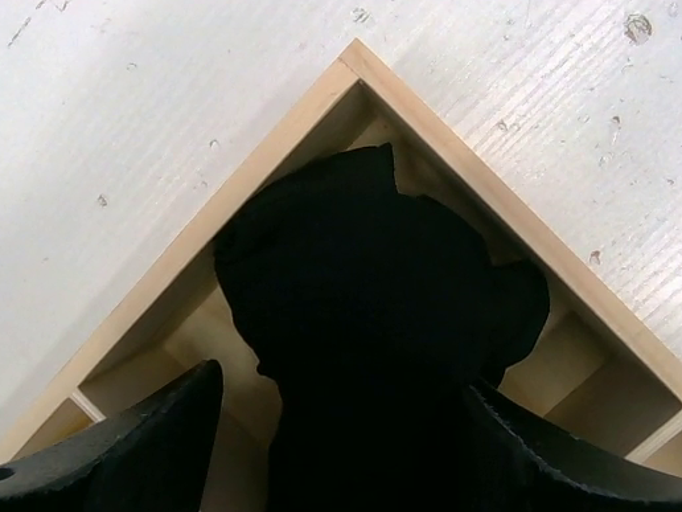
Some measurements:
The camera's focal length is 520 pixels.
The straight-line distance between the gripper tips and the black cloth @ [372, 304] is 35 mm.
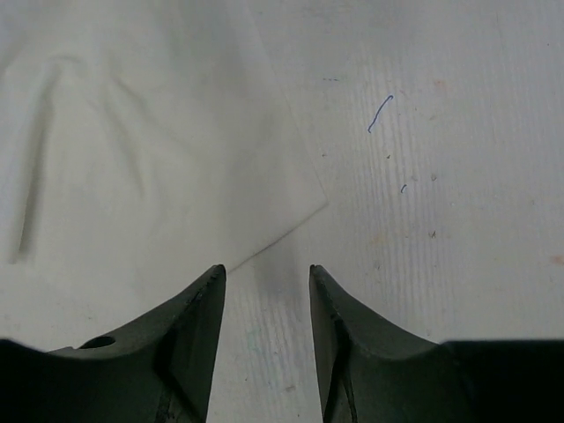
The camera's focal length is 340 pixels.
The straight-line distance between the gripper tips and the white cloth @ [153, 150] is 107 mm.
